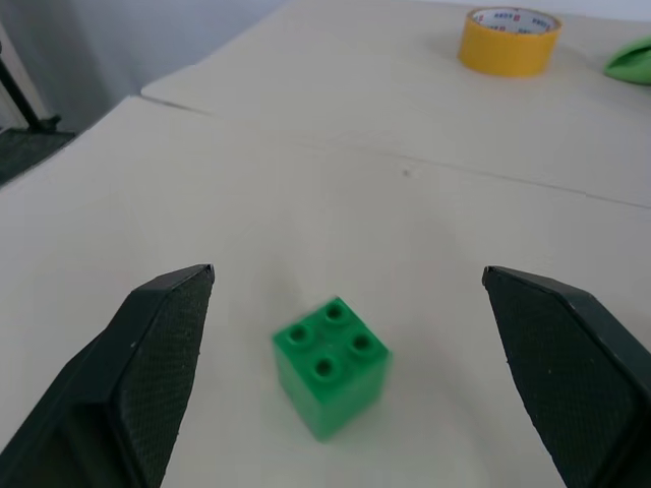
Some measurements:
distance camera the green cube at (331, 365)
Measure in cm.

around 13.3 centimetres

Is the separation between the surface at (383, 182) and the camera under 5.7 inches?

nope

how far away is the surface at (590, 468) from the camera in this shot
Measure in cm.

around 6.4 centimetres

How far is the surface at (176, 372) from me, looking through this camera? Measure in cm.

around 7.6 centimetres

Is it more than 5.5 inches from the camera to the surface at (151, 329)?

nope

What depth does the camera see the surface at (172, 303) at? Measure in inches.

around 3.0 inches

